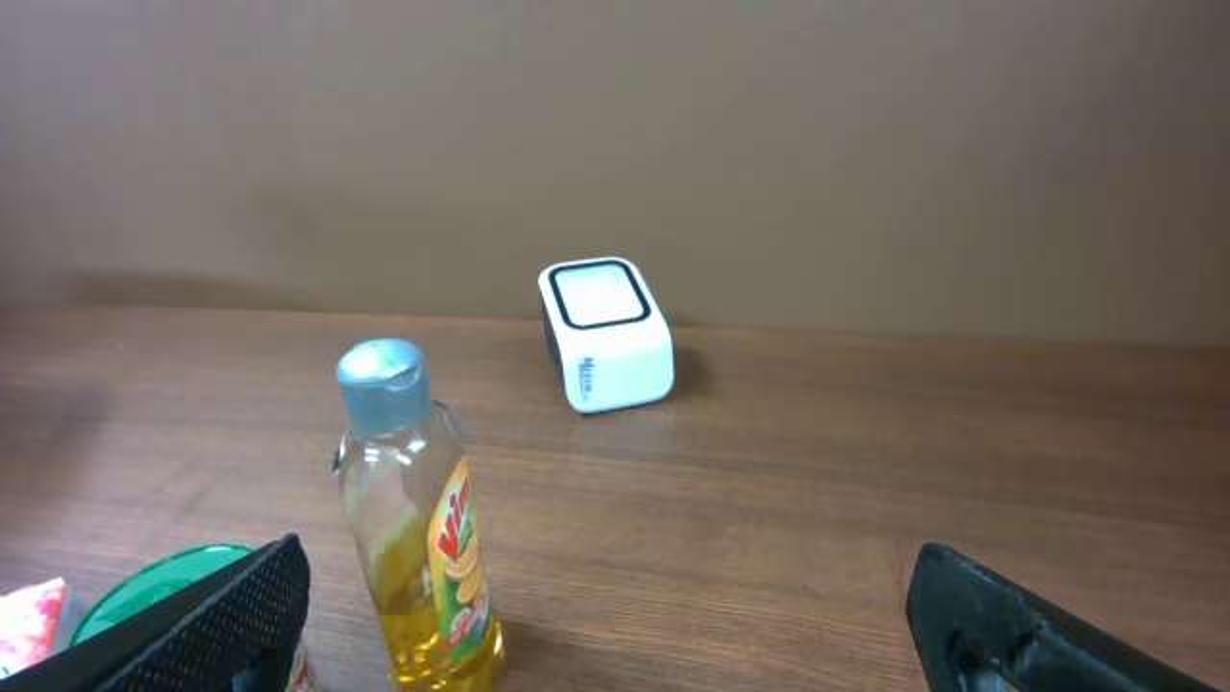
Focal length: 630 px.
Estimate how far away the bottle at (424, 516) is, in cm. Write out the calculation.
True size ≈ 4.4 cm
Opposite edges: (352, 532), (471, 506)
Size in pixels = √((471 − 352)² + (532 − 506)²) = 122 px
Distance = focal length × true size / size in pixels = 630 × 4.4 / 122 = 22.7 cm
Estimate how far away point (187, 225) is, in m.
0.71
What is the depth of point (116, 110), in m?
0.66
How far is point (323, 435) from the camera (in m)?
0.49
